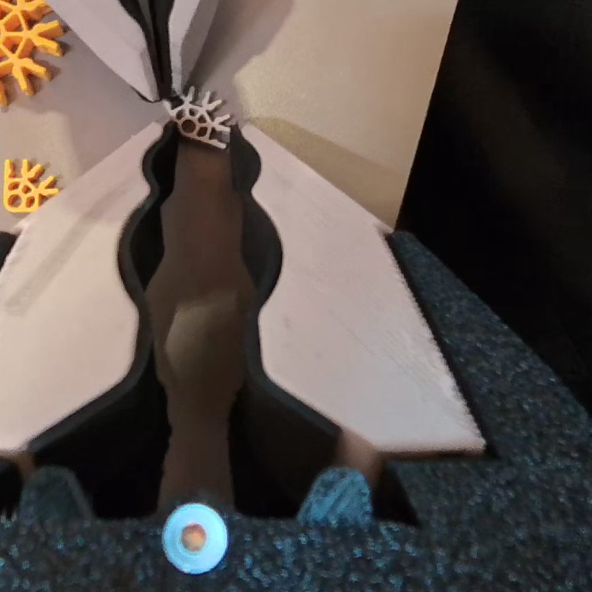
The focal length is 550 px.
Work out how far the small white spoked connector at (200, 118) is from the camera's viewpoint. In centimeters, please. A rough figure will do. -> 14cm
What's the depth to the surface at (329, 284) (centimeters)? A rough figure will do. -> 9cm
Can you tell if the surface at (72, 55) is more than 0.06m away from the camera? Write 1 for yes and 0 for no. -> 1
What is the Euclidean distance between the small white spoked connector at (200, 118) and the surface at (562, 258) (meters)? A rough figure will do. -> 0.11m
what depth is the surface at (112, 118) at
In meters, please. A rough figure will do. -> 0.14m
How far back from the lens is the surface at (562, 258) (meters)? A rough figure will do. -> 0.17m
